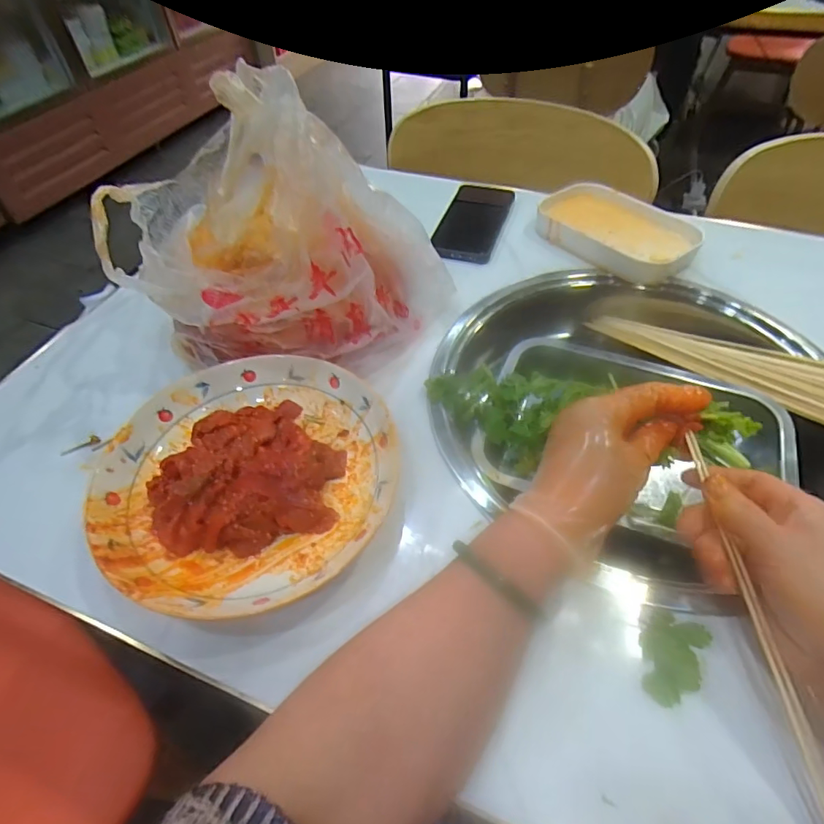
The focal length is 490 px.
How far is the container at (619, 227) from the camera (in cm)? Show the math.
Endpoints: (542, 201), (689, 265)
Real span ≈ 20.0 cm
Apparent span = √((689 − 542)² + (265 − 201)²) = 160 px
Depth = focal length × real span / apparent span = 490 × 20.0 / 160 = 61.2 cm
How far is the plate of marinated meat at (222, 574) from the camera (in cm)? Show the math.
Endpoints: (88, 488), (396, 488)
Real span ≈ 24.5 cm
Apparent span = 396 − 88 = 308 px
Depth = focal length × real span / apparent span = 490 × 24.5 / 308 = 39.0 cm
